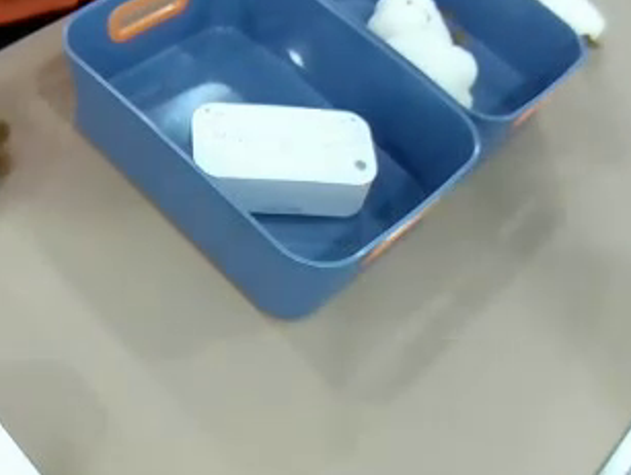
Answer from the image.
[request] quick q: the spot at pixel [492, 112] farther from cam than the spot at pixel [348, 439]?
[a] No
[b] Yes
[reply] [b]
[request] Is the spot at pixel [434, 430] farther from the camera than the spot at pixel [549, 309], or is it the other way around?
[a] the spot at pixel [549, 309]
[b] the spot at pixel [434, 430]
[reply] [a]
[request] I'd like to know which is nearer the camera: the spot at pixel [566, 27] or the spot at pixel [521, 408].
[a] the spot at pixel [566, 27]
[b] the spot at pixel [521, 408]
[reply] [b]
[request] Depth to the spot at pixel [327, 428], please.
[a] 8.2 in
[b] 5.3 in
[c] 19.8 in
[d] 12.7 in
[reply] [c]
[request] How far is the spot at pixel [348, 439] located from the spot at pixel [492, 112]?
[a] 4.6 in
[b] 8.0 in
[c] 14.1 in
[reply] [c]
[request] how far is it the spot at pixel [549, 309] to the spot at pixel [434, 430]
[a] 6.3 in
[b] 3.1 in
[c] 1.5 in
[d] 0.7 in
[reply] [a]
